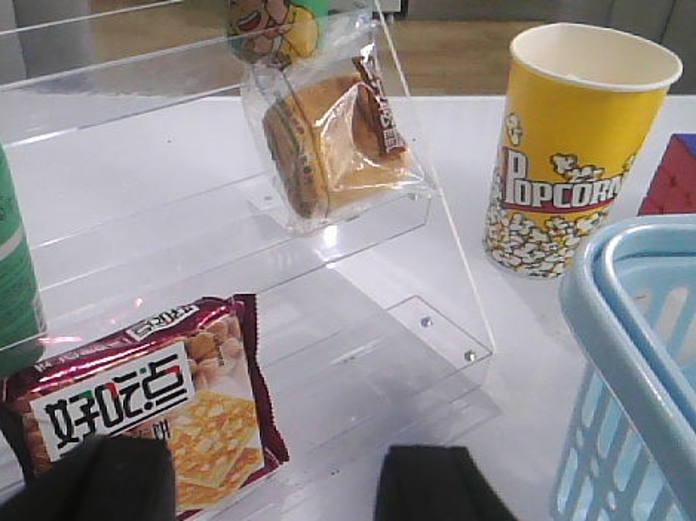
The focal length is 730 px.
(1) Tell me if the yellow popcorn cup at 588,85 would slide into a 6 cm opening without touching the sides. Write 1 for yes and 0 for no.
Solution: 0
